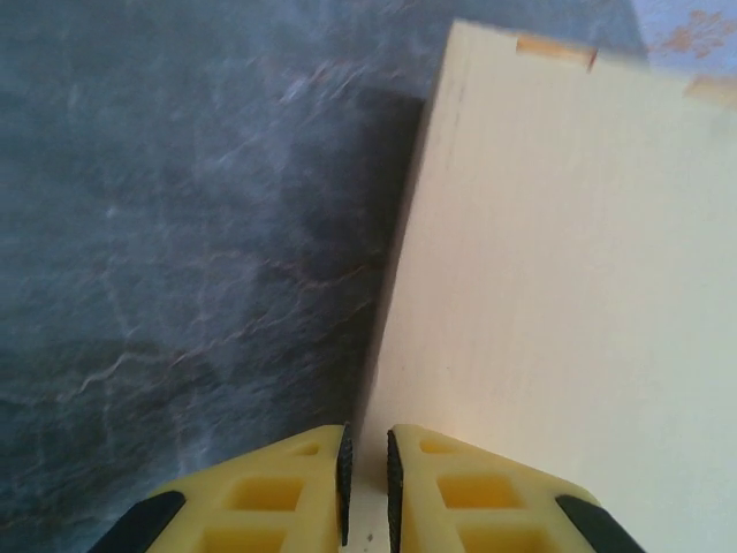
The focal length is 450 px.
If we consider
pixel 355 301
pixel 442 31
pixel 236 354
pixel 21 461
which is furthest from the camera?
pixel 442 31

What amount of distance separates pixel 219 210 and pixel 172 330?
28 millimetres

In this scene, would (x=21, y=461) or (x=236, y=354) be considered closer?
(x=21, y=461)

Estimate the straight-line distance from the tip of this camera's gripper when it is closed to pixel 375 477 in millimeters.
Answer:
10

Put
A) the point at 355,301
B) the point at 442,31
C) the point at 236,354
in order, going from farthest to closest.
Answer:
the point at 442,31, the point at 355,301, the point at 236,354

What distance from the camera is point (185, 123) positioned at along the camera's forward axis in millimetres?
93

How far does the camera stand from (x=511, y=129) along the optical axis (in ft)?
0.373

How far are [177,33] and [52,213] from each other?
1.73 inches

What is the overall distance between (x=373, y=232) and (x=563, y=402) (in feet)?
0.227

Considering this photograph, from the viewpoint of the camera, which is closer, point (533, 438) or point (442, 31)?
point (533, 438)

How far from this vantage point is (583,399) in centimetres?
10.8

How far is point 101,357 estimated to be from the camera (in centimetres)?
8.3

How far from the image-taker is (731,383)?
111mm

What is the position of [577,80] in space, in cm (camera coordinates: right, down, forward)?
(5.6, -5.1, 11.7)

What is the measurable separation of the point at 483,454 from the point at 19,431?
0.077 metres

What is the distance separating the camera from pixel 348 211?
0.130 m

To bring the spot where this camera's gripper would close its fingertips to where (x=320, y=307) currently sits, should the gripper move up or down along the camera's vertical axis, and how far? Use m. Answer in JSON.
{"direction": "up", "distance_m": 0.027}

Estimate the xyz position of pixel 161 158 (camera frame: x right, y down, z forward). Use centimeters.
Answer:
(-4.0, -2.4, 9.0)

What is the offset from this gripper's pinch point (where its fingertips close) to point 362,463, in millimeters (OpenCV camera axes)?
(-1, 6, 5)

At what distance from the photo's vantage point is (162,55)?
0.292 ft

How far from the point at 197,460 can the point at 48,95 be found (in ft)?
0.249

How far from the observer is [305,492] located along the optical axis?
0.064 m

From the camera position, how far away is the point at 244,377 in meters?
0.106

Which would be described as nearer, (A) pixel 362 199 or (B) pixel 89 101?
(B) pixel 89 101

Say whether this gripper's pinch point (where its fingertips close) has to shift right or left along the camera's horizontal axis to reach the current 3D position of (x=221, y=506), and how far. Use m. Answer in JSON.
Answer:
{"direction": "left", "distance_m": 0.021}

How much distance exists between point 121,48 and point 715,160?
0.139m

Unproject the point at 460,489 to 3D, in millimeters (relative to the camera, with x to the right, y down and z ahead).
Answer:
(15, 34, 71)
